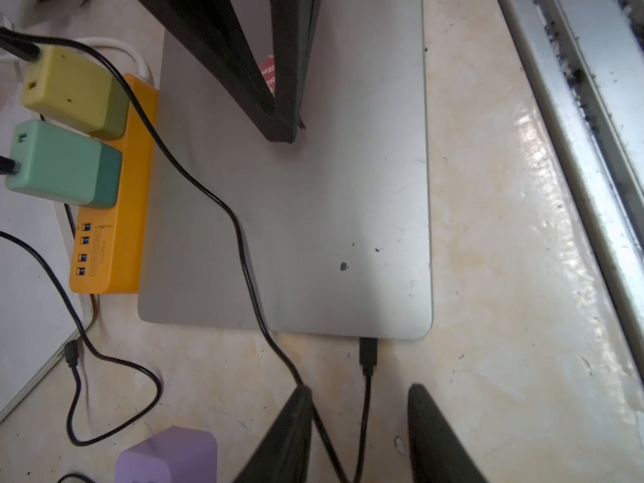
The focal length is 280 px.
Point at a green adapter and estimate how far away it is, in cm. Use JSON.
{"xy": [67, 168], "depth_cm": 17.3}
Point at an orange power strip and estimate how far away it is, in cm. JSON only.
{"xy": [110, 230], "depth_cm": 19.4}
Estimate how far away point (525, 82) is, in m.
0.139
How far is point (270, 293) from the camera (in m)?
0.162
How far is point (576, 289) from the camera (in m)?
0.123
